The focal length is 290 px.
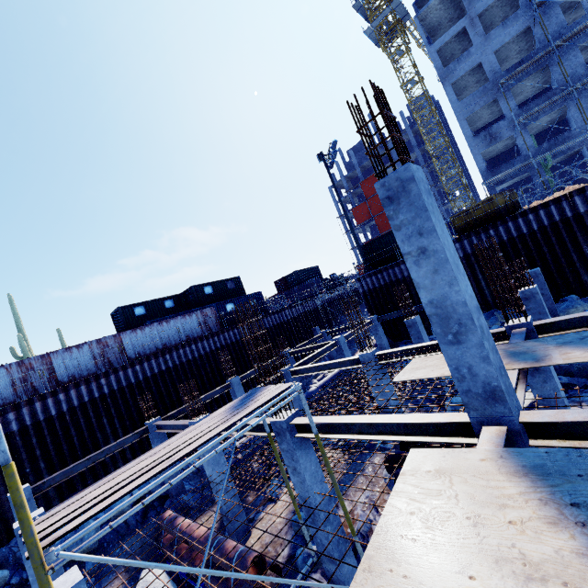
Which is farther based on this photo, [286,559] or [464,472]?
[286,559]

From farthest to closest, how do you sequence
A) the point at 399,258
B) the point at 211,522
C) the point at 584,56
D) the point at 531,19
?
the point at 584,56, the point at 531,19, the point at 399,258, the point at 211,522

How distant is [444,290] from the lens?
4.46m

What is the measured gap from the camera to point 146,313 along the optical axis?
27453 mm

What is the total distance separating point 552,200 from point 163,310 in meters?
30.5

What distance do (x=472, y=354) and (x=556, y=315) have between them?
15.4 m

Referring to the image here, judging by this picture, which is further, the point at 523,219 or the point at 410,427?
the point at 523,219

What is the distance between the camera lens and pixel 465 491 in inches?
134

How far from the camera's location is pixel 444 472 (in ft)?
12.5

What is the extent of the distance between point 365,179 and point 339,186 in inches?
412

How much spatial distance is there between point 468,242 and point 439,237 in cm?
1774

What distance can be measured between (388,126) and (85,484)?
21.0 metres

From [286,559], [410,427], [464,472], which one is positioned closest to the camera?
[464,472]

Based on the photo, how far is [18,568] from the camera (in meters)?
11.7

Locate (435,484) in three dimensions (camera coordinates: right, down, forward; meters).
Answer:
(1.77, 2.38, 3.67)

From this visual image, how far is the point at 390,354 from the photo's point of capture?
11.0 metres

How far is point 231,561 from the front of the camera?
869 cm

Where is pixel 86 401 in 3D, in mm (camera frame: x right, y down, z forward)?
(-11693, 6041, 16594)

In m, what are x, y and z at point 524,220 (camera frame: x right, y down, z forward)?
(13.50, -4.29, 17.25)

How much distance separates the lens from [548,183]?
1094 inches

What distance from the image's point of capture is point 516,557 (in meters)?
2.53

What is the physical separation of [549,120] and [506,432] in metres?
40.6

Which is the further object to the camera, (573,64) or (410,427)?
(573,64)
